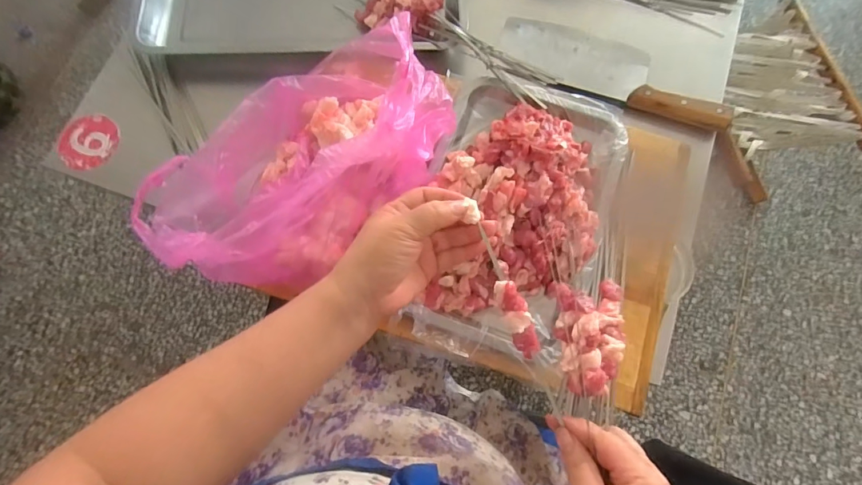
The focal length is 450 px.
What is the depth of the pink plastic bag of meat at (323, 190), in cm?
46.4
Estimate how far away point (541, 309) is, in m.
0.464
